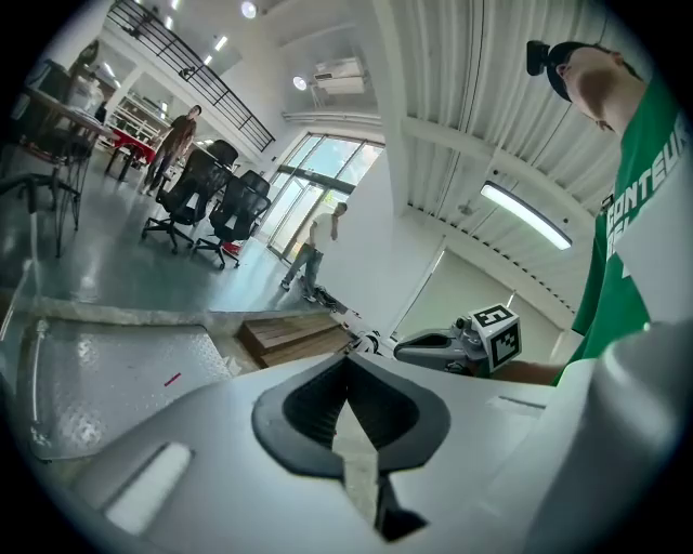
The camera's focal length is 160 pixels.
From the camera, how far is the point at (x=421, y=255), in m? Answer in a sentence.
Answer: It's about 2.99m away.
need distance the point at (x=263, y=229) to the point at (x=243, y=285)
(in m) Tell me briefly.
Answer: ~3.84m
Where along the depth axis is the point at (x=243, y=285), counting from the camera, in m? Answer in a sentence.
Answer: It's 1.71m away.
